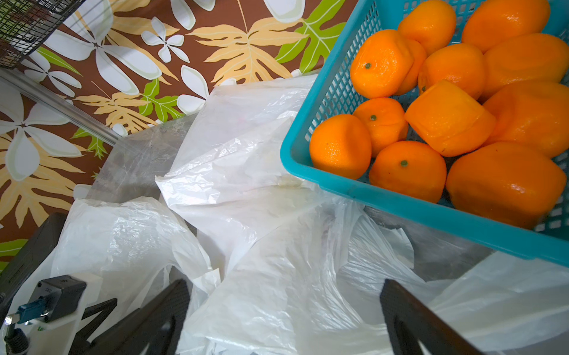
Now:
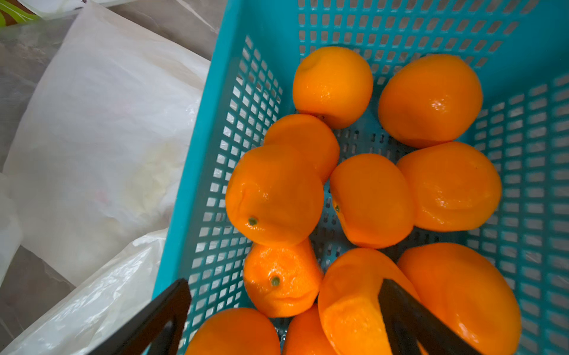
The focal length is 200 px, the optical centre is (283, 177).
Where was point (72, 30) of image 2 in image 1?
[204, 117]
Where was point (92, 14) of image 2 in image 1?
[217, 107]
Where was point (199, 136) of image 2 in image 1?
[282, 151]
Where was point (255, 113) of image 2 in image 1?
hidden
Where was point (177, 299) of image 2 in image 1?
on the gripper
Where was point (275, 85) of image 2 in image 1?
hidden
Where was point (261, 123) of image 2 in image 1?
hidden
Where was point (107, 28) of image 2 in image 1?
[224, 113]
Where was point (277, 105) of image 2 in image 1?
hidden
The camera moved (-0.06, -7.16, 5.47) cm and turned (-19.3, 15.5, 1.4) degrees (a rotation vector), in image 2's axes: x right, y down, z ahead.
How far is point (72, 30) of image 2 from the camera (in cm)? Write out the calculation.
Match in image 1: (204, 117)
Lens distortion: small, but non-square pixels can throw off triangulation
Estimated depth ≈ 29.3 cm
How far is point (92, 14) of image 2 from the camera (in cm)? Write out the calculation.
Match in image 1: (217, 107)
Lens distortion: small, but non-square pixels can throw off triangulation
Estimated depth ≈ 28.7 cm
